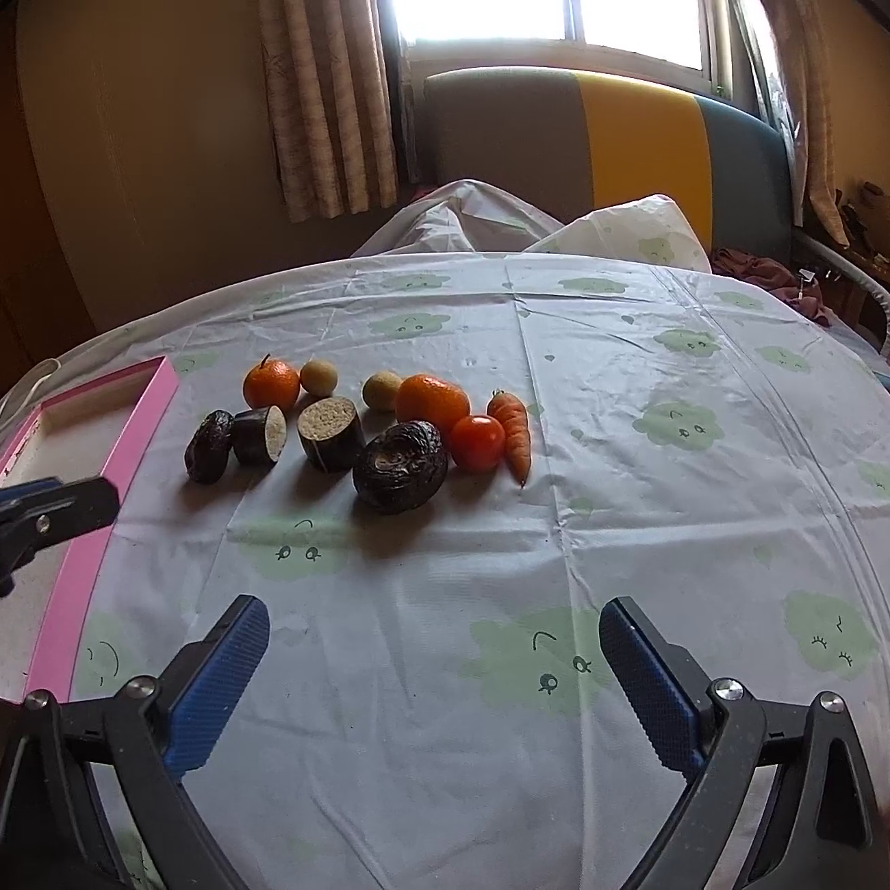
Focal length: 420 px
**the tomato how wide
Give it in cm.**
2.8 centimetres

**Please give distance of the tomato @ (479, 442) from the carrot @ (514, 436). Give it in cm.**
2.5 centimetres

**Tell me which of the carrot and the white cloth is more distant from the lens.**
The carrot

